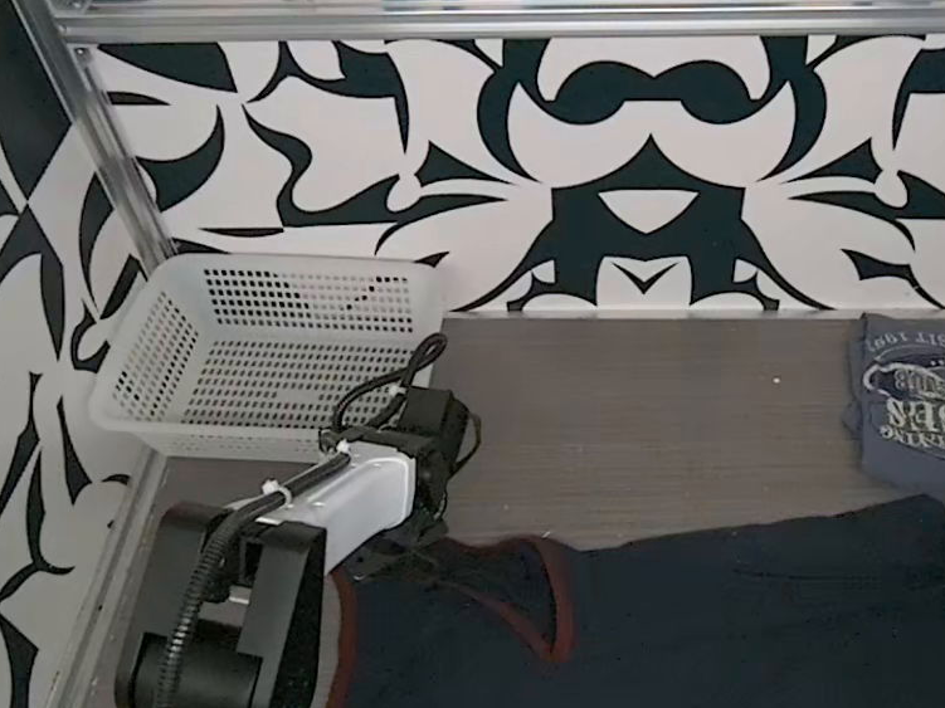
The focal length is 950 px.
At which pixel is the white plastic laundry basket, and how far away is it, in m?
(261, 360), 1.181 m
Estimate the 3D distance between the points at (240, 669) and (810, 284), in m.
0.926
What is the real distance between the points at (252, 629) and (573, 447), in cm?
60.4
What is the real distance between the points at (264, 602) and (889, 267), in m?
0.961
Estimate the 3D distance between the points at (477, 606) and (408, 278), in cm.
42.1
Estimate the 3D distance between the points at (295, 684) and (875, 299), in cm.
94.9
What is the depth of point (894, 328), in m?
1.179
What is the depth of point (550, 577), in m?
0.952
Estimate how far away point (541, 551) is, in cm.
95.4
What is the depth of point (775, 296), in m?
1.262
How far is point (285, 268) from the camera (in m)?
1.165
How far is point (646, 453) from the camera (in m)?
1.100
